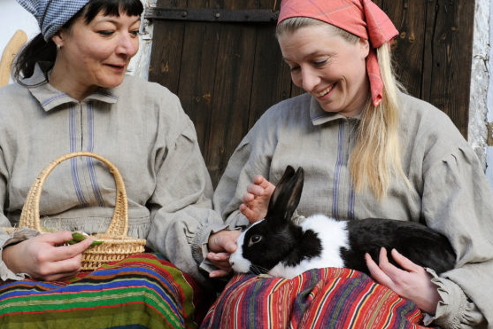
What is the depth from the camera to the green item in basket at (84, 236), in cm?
224.1
